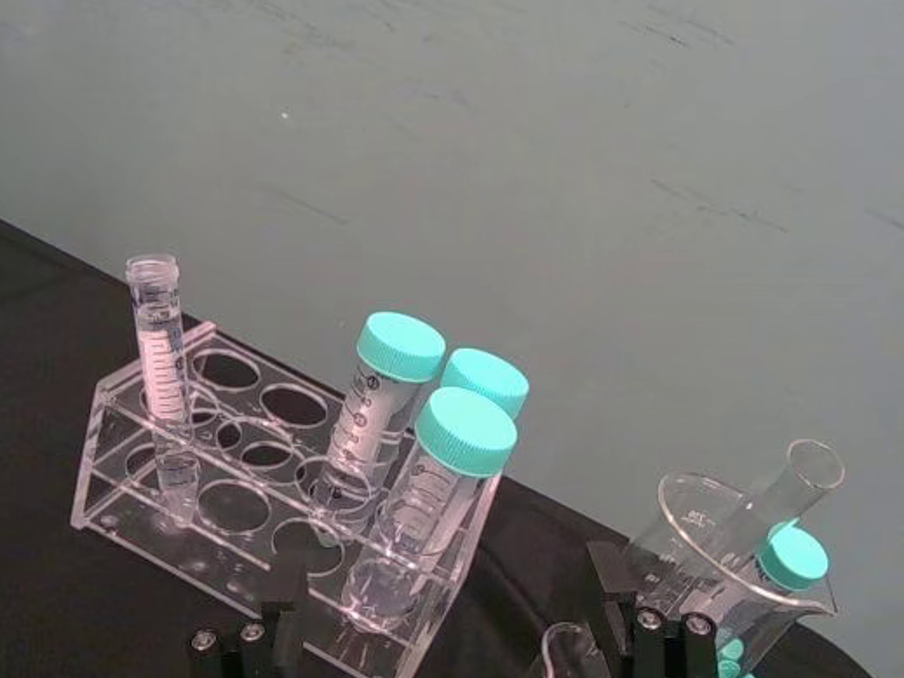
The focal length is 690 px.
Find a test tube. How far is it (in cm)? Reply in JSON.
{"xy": [152, 274], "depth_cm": 24.9}
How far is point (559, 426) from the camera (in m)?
0.80
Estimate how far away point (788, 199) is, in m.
0.64
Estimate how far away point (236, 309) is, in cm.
86.8
